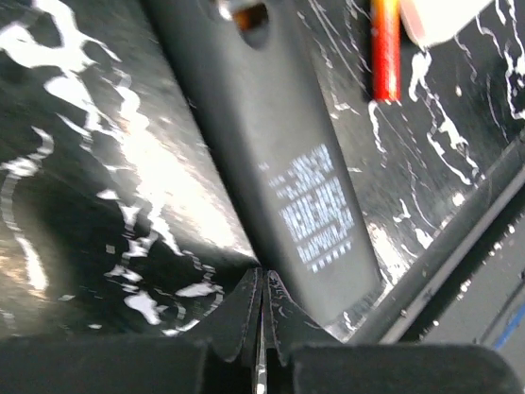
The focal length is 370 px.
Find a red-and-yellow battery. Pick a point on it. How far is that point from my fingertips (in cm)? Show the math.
Where the fingertips would meet: at (261, 278), depth: about 14.9 cm
Red-and-yellow battery: at (391, 61), depth: about 15.3 cm
Forward = object depth - fingertip depth = 15.3 - 14.9 = 0.4 cm
Right of the fingertips: about 5.4 cm
Down from the fingertips: about -9.0 cm
Total distance = sqrt(forward^2 + right^2 + down^2) = sqrt(0.4^2 + 5.4^2 + (-9.0)^2) = 10.5 cm
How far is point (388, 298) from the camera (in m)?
0.203
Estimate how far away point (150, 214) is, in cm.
12.9
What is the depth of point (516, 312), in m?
0.247
